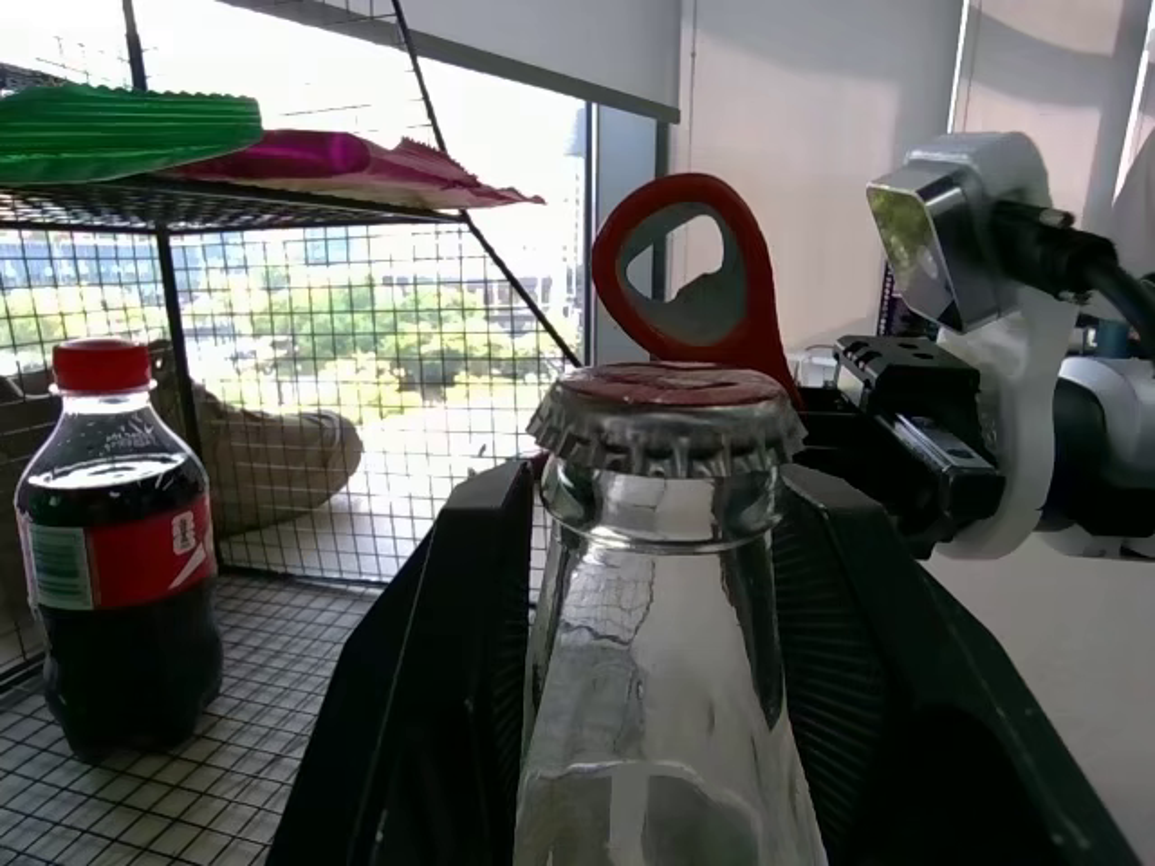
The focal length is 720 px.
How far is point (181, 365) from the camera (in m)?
0.396
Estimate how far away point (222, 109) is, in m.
0.149
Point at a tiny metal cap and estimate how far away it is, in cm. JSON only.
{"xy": [663, 419], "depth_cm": 7.5}
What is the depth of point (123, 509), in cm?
24.6
